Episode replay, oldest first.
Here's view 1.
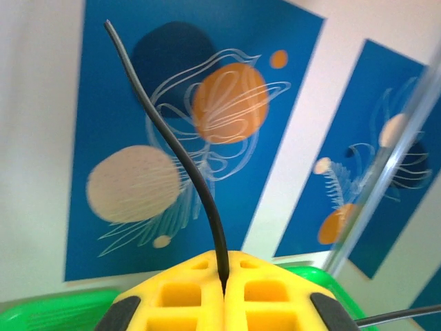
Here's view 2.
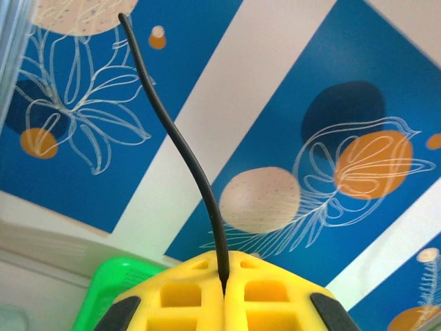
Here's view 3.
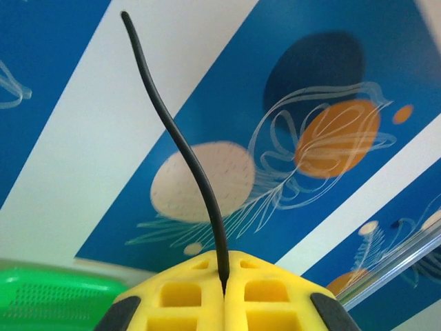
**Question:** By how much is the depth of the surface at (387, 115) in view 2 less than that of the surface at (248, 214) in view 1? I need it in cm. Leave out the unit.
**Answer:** 17.6

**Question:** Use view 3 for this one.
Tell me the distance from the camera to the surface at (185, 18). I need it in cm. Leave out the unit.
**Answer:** 29.1

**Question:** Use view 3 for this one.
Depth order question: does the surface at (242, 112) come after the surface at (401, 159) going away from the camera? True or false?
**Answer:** False.

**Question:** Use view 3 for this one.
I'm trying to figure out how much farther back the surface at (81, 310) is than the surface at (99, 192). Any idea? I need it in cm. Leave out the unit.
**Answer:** 8.8

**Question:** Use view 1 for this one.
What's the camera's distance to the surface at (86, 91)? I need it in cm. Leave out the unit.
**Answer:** 41.1

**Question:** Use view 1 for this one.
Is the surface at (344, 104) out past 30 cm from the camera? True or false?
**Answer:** True.

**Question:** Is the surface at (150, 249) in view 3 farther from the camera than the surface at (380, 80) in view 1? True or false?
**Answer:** False.

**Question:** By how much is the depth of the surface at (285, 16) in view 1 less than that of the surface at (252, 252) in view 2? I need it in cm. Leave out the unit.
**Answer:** 14.2

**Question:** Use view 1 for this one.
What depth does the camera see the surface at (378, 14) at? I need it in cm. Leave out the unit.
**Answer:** 56.9

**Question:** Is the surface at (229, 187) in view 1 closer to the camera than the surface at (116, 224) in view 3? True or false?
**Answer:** False.

